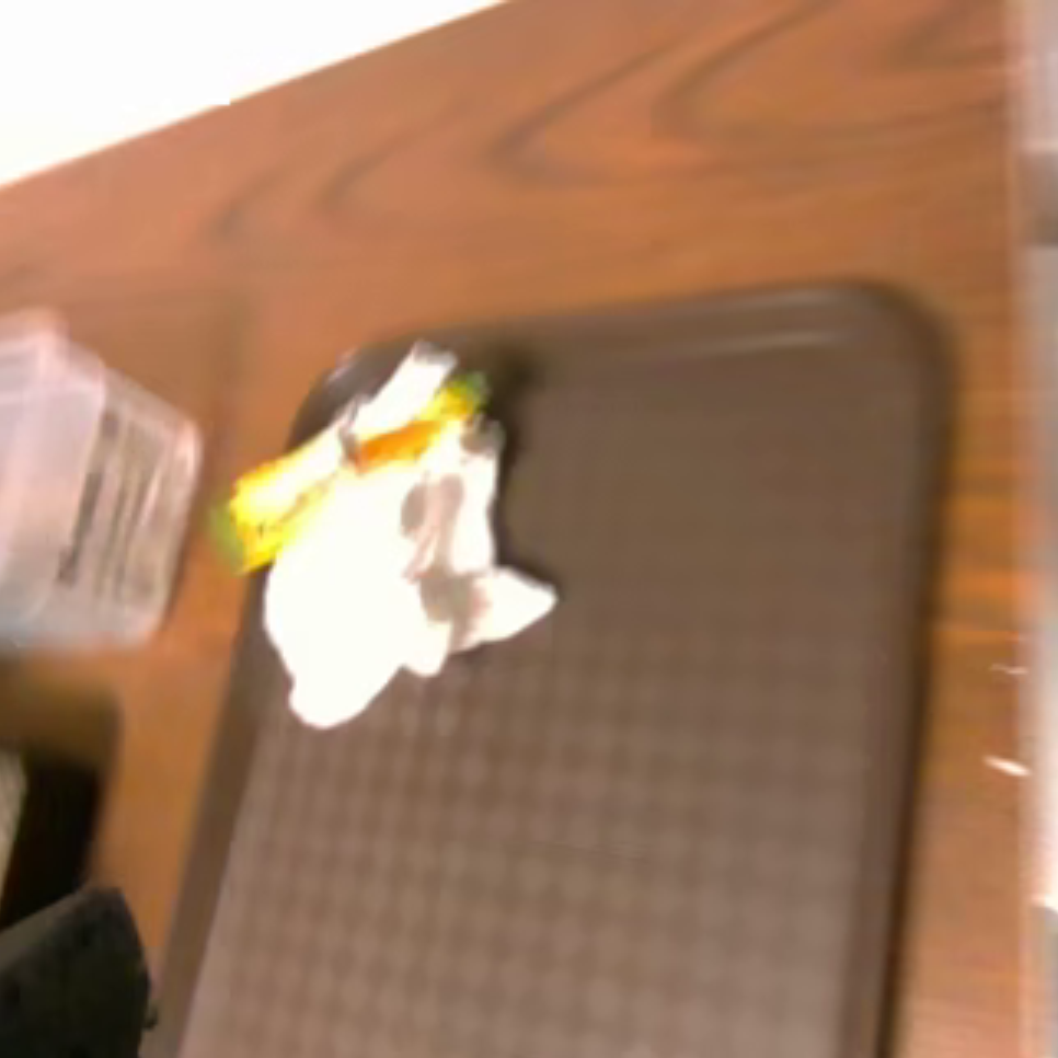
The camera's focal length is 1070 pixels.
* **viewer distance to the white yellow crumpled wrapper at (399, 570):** 41.3 cm
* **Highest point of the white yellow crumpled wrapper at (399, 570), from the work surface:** 3.7 cm
